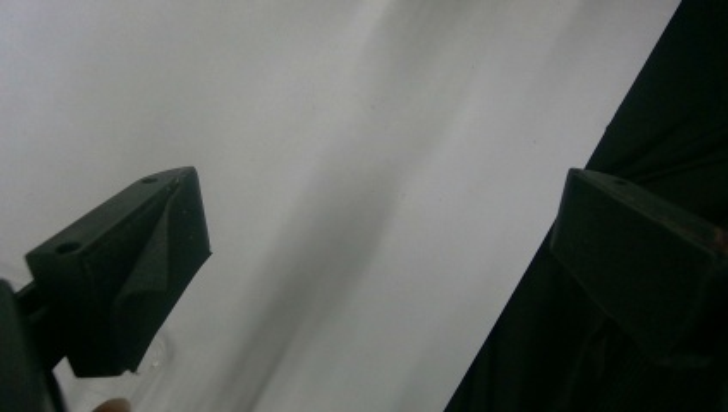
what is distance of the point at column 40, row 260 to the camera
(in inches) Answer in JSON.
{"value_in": 2.1}
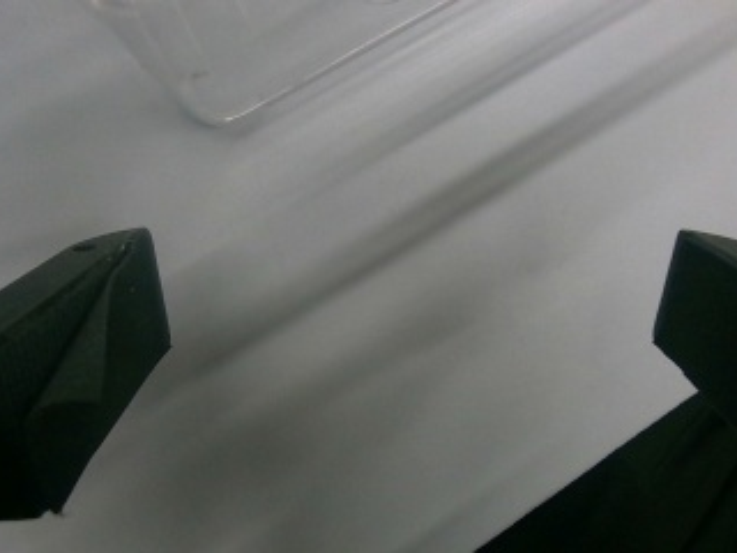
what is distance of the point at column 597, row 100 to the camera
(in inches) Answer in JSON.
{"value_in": 6.2}
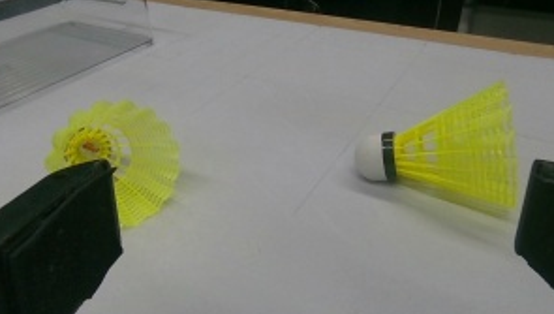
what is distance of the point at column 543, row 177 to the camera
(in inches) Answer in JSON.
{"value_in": 3.2}
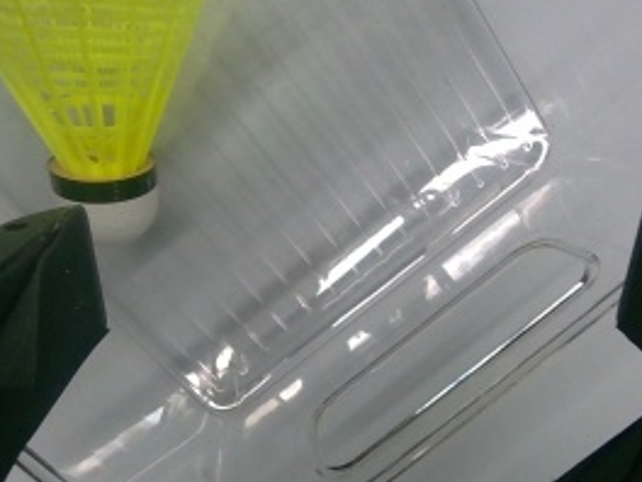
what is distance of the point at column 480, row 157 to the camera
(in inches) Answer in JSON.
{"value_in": 7.3}
